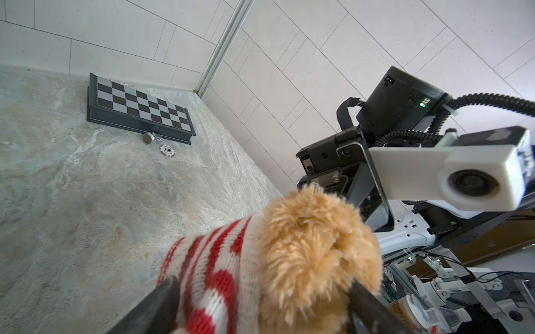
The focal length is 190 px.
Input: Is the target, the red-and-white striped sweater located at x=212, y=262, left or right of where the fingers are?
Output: left
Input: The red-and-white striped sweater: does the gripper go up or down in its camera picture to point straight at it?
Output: up
